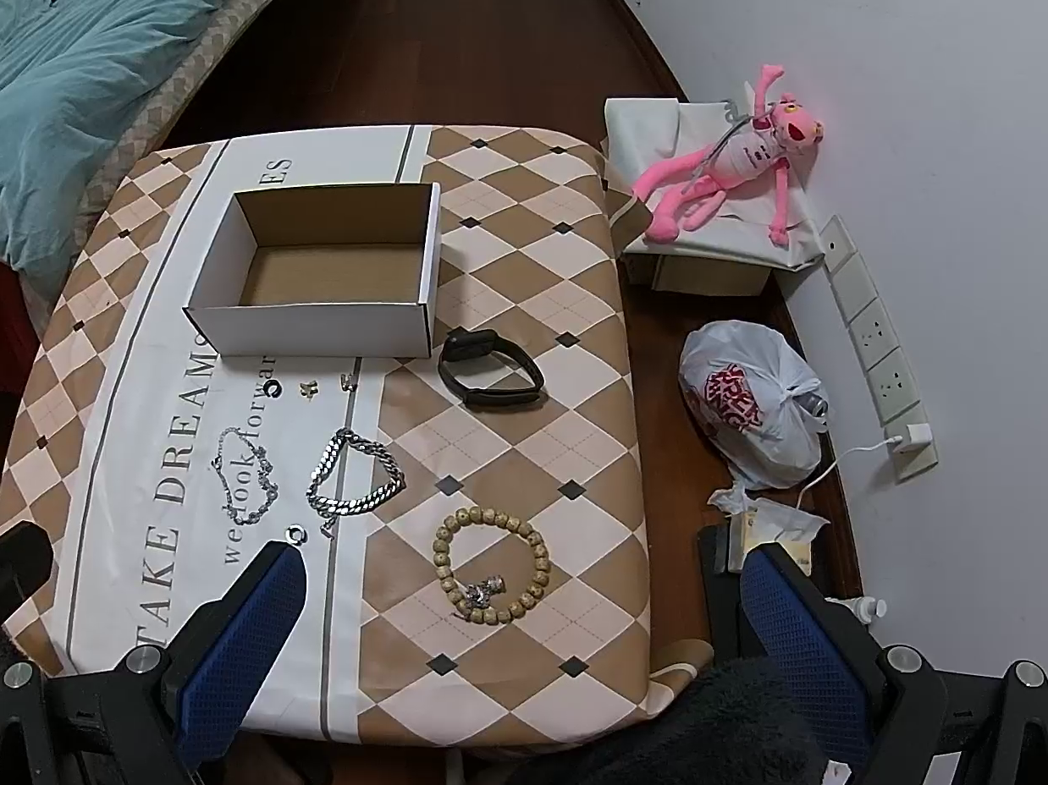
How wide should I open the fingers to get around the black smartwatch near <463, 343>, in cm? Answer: roughly 5.4 centimeters
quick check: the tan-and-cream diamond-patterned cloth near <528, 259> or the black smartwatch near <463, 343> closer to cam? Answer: The black smartwatch, it seems.
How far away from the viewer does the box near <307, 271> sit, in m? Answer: 0.417 meters, roughly.
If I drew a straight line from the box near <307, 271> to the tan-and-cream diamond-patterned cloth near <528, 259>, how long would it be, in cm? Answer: Somewhere around 19.4 centimeters.
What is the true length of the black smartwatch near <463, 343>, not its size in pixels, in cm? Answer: It measures roughly 7.7 centimeters.
